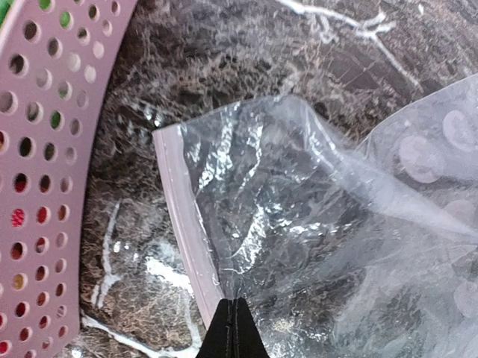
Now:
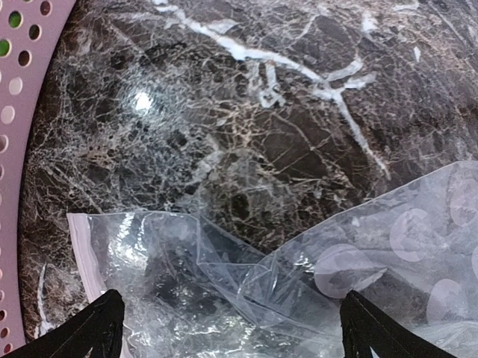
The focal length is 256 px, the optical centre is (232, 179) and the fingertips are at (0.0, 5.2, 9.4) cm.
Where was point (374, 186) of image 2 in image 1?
[413, 96]
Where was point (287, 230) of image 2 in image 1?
[359, 128]
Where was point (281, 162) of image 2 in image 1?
[345, 79]
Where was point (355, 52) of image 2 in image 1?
[378, 8]
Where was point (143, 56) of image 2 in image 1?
[222, 11]
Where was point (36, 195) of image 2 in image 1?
[116, 130]
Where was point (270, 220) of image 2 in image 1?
[346, 121]
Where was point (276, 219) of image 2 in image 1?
[350, 120]
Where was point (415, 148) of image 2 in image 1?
[435, 71]
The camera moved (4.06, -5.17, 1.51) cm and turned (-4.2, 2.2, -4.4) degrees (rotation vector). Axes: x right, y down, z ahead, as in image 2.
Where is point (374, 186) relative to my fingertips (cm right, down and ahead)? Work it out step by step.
In image 1: (413, 96)
Lens distortion: too large to triangulate
Depth by eye ≈ 10.3 cm
Right of the camera ≈ 6.4 cm
Down from the camera ≈ 0.3 cm
From the fingertips = (right, down, depth) - fingertips = (6.4, 0.3, 10.3) - (0.0, 5.2, 9.4) = (6.4, -4.9, 0.9) cm
Between the fingers? no
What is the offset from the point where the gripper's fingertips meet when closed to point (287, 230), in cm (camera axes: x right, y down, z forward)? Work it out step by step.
In image 1: (359, 128)
Lens distortion: significant, but it mostly cancels in the depth
Without the rotation = (359, 128) rotated by (4.2, -2.2, 4.4) degrees = (353, 119)
Shift in y = 119 - 230 = -111 px
Pixels from centre = 119 - 179 = -60 px
Depth = (focal length * move down - pixels from centre * move ahead) / shift = (256 * (-5.17) - (-60) * 1.51) / (-111) = (-1323.52 - (-90.6)) / (-111) = -1232.92 / (-111) = 11.1 cm
Right of the camera = (x - centre x) * depth / focal length = (287 - 232) * 11.1 / 256 = 2.4 cm
Down from the camera = (y - centre y) * depth / focal length = (230 - 179) * 11.1 / 256 = 2.2 cm
From the fingertips = (right, down, depth) - fingertips = (2.4, 2.2, 11.1) - (0.0, 5.2, 9.4) = (2.4, -3.0, 1.7) cm
Between the fingers? no
